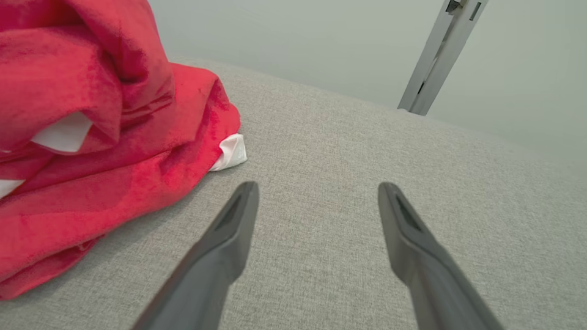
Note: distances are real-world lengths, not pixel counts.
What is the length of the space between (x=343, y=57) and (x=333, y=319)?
1.967 ft

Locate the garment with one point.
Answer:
[41, 131]

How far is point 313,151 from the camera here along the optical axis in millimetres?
293

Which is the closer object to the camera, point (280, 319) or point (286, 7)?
point (280, 319)

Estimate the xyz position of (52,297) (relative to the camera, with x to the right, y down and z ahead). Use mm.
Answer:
(-132, 73, 162)

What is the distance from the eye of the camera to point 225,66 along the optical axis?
1.408 ft

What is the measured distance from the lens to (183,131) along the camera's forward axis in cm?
21.3

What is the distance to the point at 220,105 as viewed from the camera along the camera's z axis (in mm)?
275

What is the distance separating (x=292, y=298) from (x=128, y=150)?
0.136 meters

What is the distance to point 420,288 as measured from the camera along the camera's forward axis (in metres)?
0.070

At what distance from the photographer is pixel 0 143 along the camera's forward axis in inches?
5.36

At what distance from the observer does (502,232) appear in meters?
0.251

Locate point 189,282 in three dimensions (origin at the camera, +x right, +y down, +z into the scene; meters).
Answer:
(-0.024, 0.027, 0.069)

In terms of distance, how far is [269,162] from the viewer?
0.882 ft

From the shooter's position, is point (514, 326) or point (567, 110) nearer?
point (514, 326)

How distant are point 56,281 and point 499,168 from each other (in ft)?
1.374

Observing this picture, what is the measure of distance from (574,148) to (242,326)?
92.0cm

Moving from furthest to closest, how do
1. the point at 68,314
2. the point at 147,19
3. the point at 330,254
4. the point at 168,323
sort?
1. the point at 330,254
2. the point at 147,19
3. the point at 68,314
4. the point at 168,323
